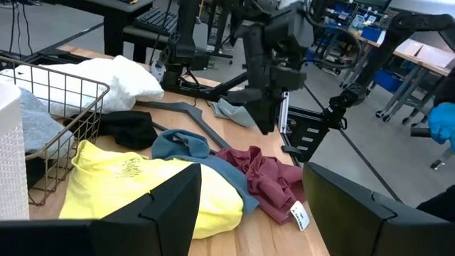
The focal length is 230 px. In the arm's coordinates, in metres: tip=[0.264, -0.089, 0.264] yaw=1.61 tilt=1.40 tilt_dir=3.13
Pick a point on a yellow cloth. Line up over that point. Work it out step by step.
Yellow cloth: at (112, 176)
Spot straight below the gripper: below the picture
Error right in the picture ≈ -0.133 m
Error up in the picture ≈ 0.184 m
Picture right, in the arm's axes = (cos(yaw), sin(yaw)) = (cos(1.61), sin(1.61)) = (-0.039, 0.999)
Picture up, in the arm's axes = (-sin(yaw), cos(yaw)) = (-0.999, -0.039)
Move = error right * picture right + error up * picture up = -0.133 * (-0.039, 0.999) + 0.184 * (-0.999, -0.039) = (-0.179, -0.140) m
Goal = tip + move = (0.264, -0.089) + (-0.179, -0.140) = (0.085, -0.229) m
Length of the move = sqrt((-0.179)^2 + (-0.140)^2) = 0.227 m
Already lined up (within 0.02 m)? 0.227 >= 0.02, so no
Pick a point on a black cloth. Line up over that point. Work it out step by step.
Black cloth: at (126, 124)
Spot straight below the gripper: below the picture
Error right in the picture ≈ -0.172 m
Error up in the picture ≈ 0.345 m
Picture right, in the arm's axes = (cos(yaw), sin(yaw)) = (cos(1.61), sin(1.61)) = (-0.039, 0.999)
Picture up, in the arm's axes = (-sin(yaw), cos(yaw)) = (-0.999, -0.039)
Move = error right * picture right + error up * picture up = -0.172 * (-0.039, 0.999) + 0.345 * (-0.999, -0.039) = (-0.338, -0.185) m
Goal = tip + move = (0.264, -0.089) + (-0.338, -0.185) = (-0.074, -0.274) m
Length of the move = sqrt((-0.338)^2 + (-0.185)^2) = 0.385 m
Already lined up (within 0.02 m)? 0.385 >= 0.02, so no
